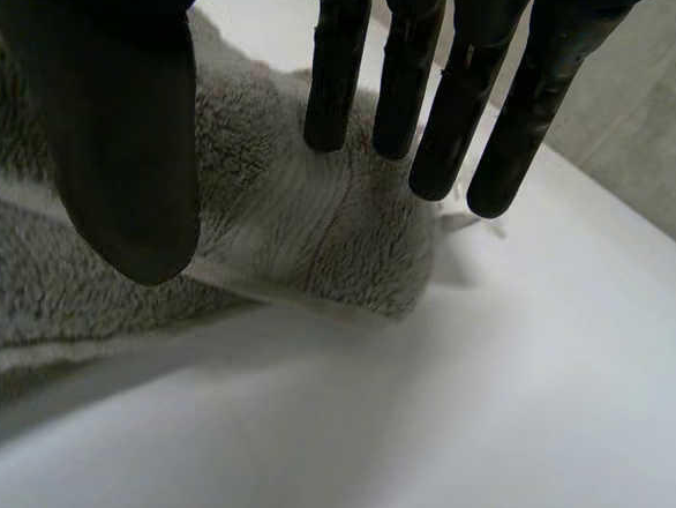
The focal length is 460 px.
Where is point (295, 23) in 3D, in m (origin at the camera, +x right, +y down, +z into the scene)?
(-0.054, -0.294, 0.570)

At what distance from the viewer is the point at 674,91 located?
48.3cm

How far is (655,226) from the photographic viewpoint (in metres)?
0.509

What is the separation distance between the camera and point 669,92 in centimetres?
48.7

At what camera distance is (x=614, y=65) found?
0.521 metres

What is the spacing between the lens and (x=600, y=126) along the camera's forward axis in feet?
1.775

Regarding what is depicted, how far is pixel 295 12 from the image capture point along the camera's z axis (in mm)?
605

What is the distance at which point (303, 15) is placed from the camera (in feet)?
2.006

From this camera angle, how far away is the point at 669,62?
1.586 feet

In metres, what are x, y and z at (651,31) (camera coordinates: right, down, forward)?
(0.348, -0.246, 0.492)

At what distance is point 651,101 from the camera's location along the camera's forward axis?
50.0cm
